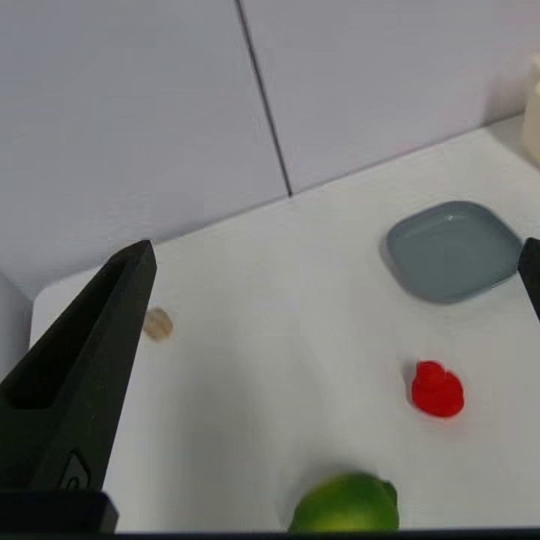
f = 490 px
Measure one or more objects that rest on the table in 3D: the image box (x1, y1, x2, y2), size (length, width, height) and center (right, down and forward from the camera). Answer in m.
red plastic object: [411, 361, 465, 418], [0.042, 0.040, 0.035], [0.151, 0.109, 0.423] m

